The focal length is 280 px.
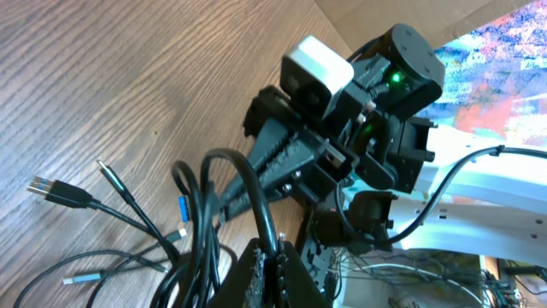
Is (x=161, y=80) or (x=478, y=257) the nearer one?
(x=161, y=80)

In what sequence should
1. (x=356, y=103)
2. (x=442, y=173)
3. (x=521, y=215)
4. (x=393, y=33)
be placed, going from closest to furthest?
1. (x=356, y=103)
2. (x=393, y=33)
3. (x=442, y=173)
4. (x=521, y=215)

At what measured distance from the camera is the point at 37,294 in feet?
0.874

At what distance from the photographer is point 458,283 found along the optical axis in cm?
115.6

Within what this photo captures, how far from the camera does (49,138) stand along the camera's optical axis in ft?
0.986

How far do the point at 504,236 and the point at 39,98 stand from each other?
0.550m

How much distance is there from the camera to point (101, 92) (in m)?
0.346

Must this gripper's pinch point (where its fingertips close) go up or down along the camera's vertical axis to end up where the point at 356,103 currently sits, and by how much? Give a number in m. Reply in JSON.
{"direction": "up", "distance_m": 0.067}

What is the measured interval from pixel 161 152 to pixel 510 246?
0.448m

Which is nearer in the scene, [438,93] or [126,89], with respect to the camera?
[438,93]

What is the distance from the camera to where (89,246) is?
30.1cm

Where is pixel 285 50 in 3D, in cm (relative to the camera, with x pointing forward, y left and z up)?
(61.2, -2.5, 23.0)

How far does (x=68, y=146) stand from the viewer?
1.017ft

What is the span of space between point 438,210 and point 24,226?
18.47 inches

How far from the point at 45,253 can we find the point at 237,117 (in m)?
0.308

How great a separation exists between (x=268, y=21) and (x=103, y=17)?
1.081 ft

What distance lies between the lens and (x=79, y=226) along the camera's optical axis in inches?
11.81

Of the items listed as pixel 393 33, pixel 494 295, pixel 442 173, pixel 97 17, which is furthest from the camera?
pixel 494 295

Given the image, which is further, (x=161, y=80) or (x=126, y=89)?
(x=161, y=80)

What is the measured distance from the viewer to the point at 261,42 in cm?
56.6

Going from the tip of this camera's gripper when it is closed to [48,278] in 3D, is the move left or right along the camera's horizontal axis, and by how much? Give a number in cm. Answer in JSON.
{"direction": "left", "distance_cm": 22.4}

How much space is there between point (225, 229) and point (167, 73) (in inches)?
9.77

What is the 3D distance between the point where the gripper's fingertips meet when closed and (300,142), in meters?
0.123

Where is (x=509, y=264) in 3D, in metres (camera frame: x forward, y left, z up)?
(1.368, -1.171, -0.549)

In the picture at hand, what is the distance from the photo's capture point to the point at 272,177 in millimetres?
199

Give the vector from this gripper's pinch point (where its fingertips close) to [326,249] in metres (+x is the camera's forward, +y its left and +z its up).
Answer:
(0.400, -0.095, -0.136)

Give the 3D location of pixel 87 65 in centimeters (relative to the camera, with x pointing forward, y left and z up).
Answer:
(34.2, 23.2, 11.0)
